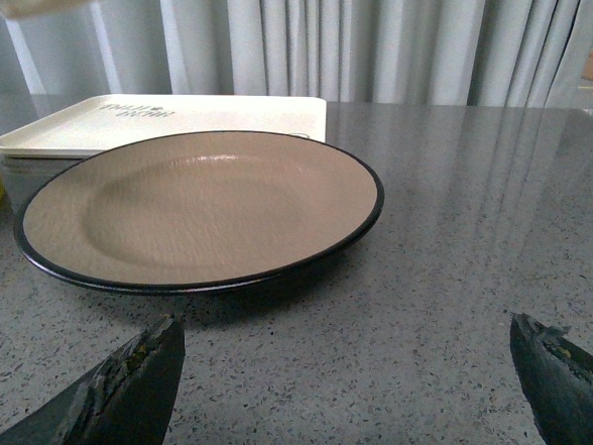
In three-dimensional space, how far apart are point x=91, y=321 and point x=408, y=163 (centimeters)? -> 34.6 centimeters
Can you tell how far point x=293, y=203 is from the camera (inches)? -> 11.9 inches
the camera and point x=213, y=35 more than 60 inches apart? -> no
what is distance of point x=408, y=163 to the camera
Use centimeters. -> 44.2 centimeters
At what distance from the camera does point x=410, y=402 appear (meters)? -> 0.174 meters
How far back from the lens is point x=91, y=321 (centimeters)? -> 22.2 centimeters
